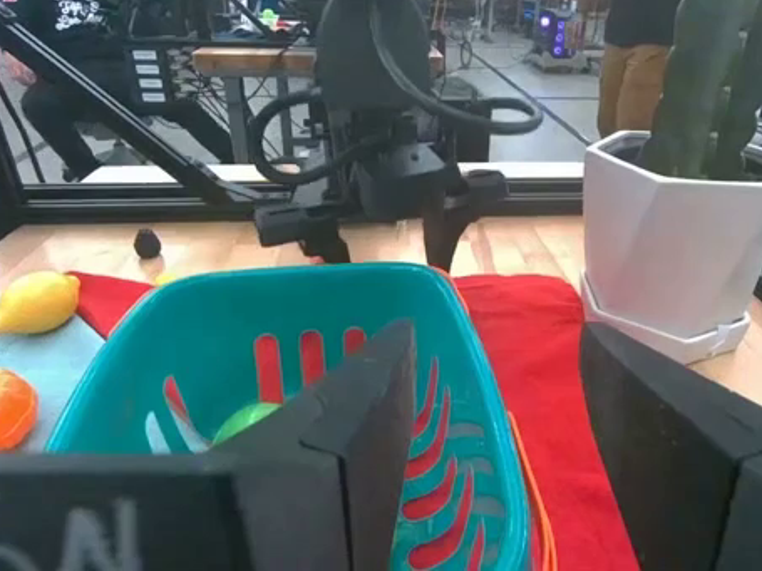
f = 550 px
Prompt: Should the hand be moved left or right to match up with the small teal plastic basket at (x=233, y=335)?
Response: left

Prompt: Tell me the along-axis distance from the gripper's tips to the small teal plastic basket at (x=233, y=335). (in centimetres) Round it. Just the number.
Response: 19

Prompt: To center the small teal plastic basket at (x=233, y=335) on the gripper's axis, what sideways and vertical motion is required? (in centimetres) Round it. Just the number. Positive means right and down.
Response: [-13, 10]

